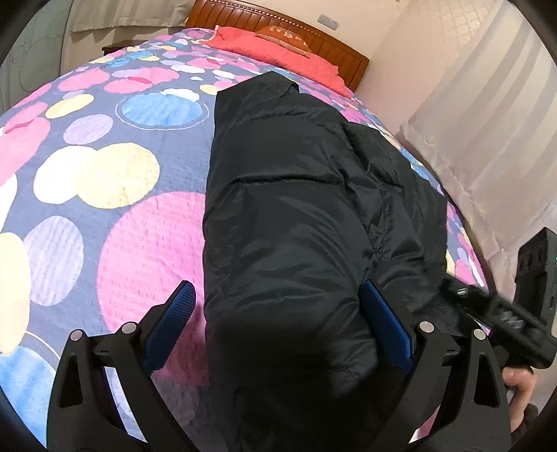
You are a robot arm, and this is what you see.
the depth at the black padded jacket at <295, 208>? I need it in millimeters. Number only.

118

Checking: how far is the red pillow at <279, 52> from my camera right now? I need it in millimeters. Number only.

937

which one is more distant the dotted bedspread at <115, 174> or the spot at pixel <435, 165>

spot at pixel <435, 165>

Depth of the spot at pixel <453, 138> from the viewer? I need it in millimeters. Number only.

646

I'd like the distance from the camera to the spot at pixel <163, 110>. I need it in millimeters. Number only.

267

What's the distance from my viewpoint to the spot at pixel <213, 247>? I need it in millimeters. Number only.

124

